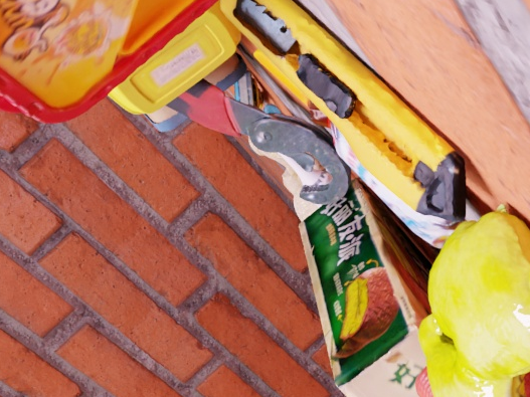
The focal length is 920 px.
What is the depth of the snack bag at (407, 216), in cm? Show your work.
Edge pixels: (325, 127), (479, 216)
Real span: about 7.8 cm
Apparent span = sqrt((479 - 325)^2 + (216 - 127)^2) = 178 px
Distance from the camera = focal length * real span / apparent span = 920 * 7.8 / 178 = 40.3 cm
